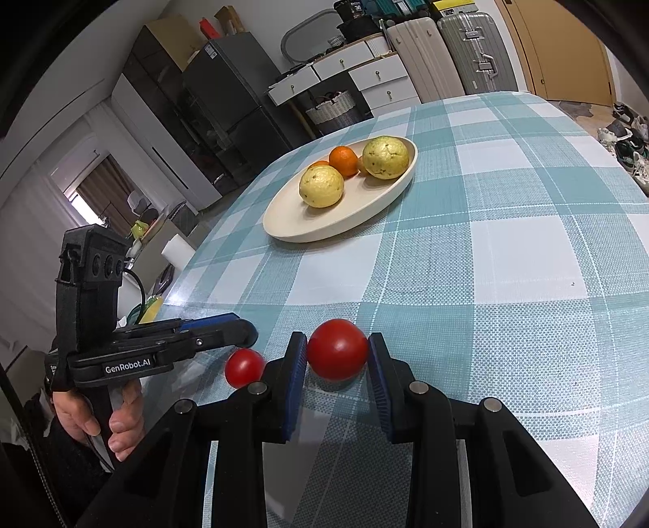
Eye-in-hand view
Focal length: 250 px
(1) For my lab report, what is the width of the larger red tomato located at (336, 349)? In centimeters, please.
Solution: 3.0 cm
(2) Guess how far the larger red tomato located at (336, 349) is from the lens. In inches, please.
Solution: 4.7 in
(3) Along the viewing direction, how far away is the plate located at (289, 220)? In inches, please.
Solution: 13.2 in
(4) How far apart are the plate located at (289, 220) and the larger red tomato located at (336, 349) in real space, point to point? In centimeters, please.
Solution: 25.5 cm
